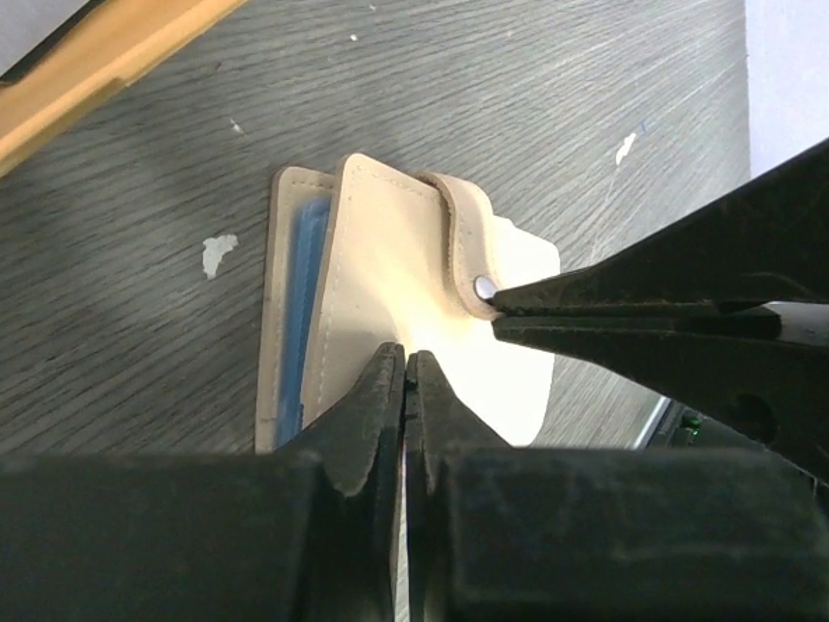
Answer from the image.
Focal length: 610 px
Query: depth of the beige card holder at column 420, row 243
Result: About 15.4 cm.
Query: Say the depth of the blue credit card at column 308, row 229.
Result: It's 13.7 cm away.
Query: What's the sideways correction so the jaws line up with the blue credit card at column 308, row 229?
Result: Something like 2.0 cm left.
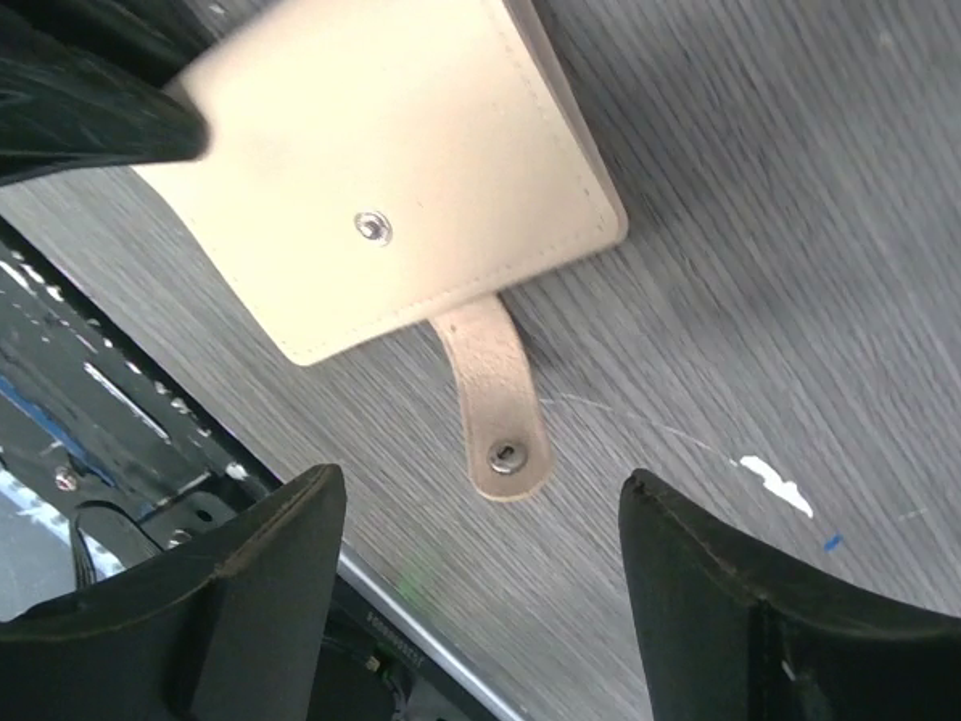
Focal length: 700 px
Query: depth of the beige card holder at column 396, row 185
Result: About 15.2 cm.
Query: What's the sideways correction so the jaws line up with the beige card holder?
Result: Something like 1.7 cm left.
